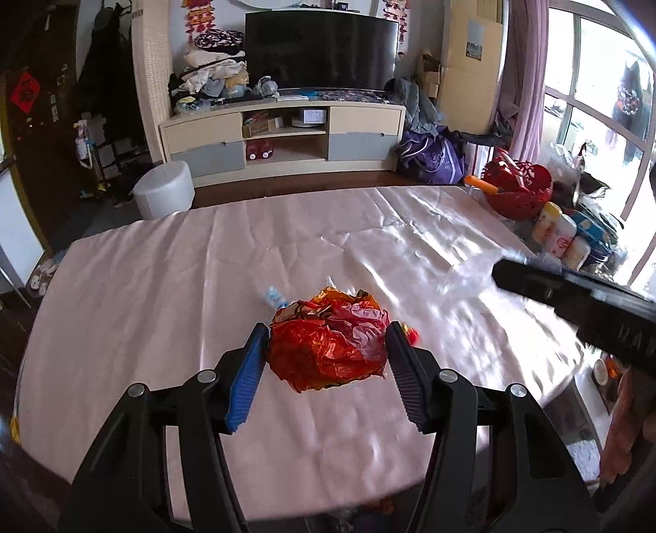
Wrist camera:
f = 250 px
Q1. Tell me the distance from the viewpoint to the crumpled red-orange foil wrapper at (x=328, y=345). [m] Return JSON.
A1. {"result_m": 0.103}

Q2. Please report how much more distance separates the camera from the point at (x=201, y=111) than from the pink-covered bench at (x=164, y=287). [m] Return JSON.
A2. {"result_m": 0.821}

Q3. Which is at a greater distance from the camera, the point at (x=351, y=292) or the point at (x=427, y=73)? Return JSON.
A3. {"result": "point at (x=427, y=73)"}

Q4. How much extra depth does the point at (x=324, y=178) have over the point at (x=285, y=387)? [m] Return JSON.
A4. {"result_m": 1.258}

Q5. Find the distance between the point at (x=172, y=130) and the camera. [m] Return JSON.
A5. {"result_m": 1.084}

